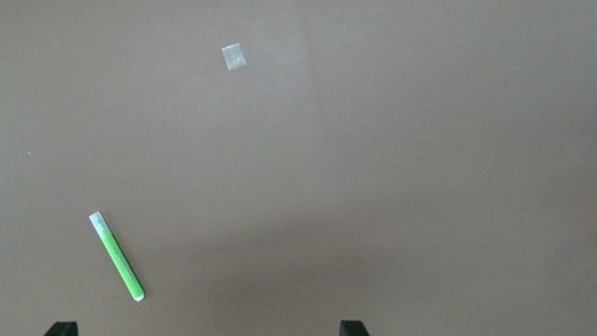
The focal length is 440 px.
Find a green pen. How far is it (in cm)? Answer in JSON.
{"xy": [132, 283], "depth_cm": 58.8}
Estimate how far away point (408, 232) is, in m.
0.565
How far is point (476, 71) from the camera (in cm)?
54.2
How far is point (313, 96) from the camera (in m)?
0.558
